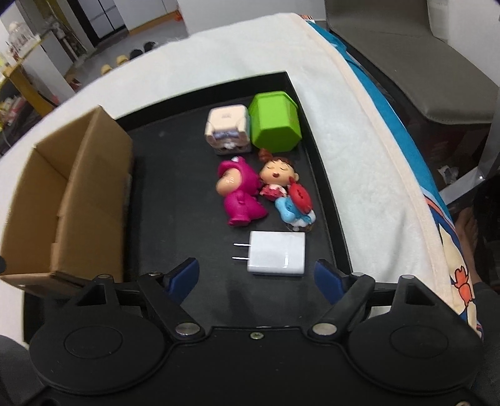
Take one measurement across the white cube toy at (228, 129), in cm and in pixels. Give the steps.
Real size ≈ 4.4 cm
Opposite edges: (204, 131), (249, 128)
Apparent size = √((249 − 204)² + (131 − 128)²) = 45 px
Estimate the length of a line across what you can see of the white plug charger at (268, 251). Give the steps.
Real size ≈ 3.4 cm
Opposite edges: (268, 274), (269, 232)
Apparent size = √((269 − 268)² + (274 − 232)²) = 42 px
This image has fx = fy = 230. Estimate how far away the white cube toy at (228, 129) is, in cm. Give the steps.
Distance from the camera = focal length × real size ÷ apparent size = 230 × 4.4 ÷ 45 = 22.5 cm
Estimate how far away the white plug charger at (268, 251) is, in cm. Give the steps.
Distance from the camera = focal length × real size ÷ apparent size = 230 × 3.4 ÷ 42 = 18.6 cm
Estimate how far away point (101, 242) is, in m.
0.167
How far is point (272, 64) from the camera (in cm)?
31.0
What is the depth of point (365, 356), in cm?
4.3
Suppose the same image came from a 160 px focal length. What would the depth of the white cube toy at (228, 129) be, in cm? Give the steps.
Distance from the camera = focal length × real size ÷ apparent size = 160 × 4.4 ÷ 45 = 15.6 cm
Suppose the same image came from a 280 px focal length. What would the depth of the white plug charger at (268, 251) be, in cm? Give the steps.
Distance from the camera = focal length × real size ÷ apparent size = 280 × 3.4 ÷ 42 = 22.7 cm
